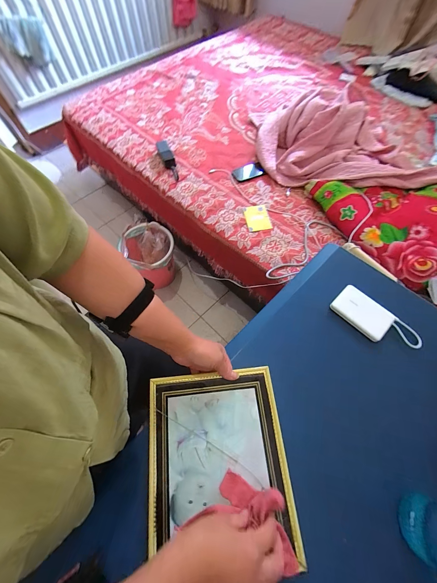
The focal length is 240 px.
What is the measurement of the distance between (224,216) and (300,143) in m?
0.546

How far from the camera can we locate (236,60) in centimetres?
188.4

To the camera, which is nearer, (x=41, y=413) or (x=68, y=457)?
(x=41, y=413)

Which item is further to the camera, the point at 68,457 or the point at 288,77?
the point at 288,77

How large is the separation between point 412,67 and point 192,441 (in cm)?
256.2

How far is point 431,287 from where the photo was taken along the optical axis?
2.522ft

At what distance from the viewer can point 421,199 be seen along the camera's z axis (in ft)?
3.110

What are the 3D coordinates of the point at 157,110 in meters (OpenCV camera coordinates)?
(-0.375, -1.109, 1.449)

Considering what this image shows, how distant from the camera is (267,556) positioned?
0.275m

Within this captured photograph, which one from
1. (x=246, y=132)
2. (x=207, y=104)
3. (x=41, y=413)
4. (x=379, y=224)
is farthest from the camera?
(x=207, y=104)

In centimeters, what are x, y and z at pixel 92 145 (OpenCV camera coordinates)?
(-77.3, -89.2, 145.3)

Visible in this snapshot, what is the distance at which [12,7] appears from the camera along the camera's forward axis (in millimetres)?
1591

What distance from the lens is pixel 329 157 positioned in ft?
3.570

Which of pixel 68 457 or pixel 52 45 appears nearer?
pixel 68 457

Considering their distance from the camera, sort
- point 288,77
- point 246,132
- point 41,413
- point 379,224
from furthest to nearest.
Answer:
point 288,77 > point 246,132 > point 379,224 > point 41,413

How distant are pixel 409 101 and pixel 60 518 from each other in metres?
2.548

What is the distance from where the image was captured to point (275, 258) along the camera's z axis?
0.897 metres

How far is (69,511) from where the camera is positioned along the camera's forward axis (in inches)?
11.56

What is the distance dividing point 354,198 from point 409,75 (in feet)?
4.978

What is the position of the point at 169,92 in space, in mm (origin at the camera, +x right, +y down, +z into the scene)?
(-337, -1378, 1644)

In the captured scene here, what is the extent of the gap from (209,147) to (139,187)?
45.8cm

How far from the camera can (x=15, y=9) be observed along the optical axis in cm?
160.9

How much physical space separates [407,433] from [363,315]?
0.234m
